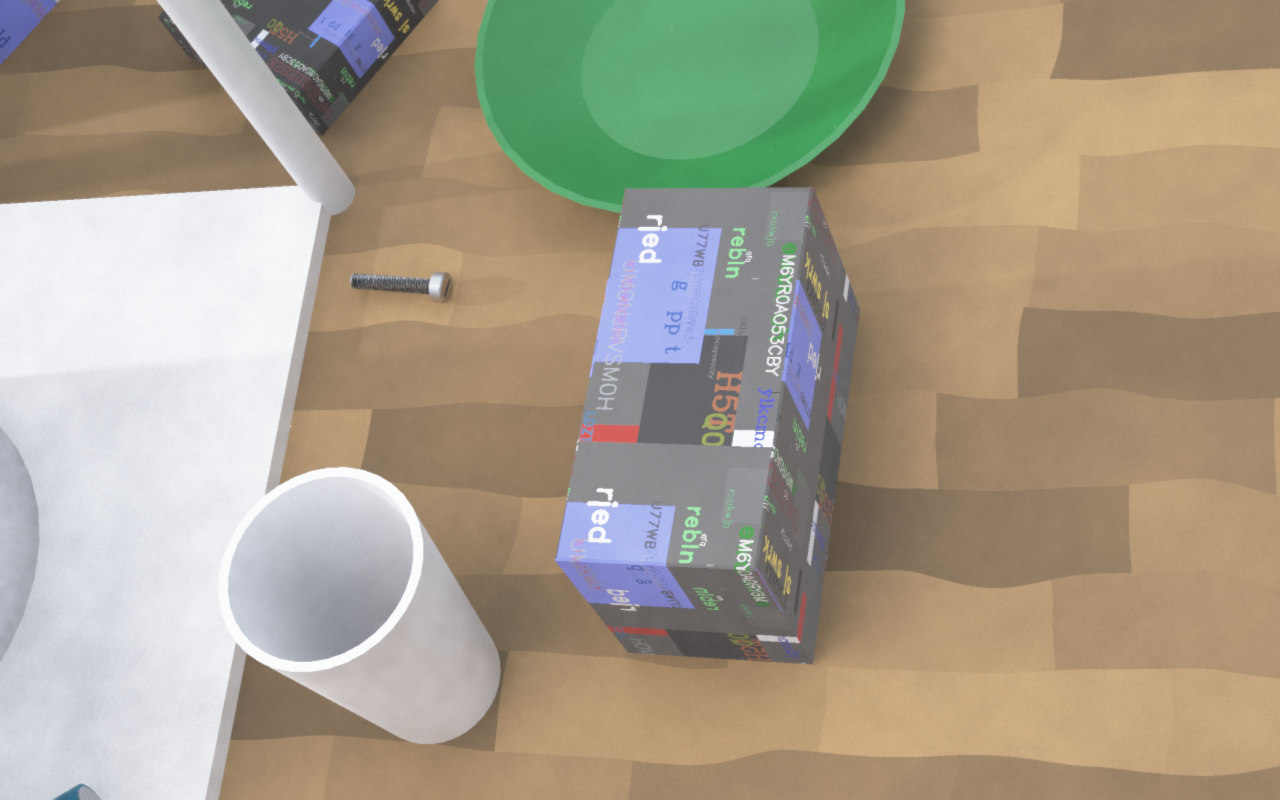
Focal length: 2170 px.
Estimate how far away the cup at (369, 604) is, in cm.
65.5
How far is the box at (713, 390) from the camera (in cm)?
70.0
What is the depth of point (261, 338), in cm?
80.7
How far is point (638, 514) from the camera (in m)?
0.648
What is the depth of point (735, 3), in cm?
82.4
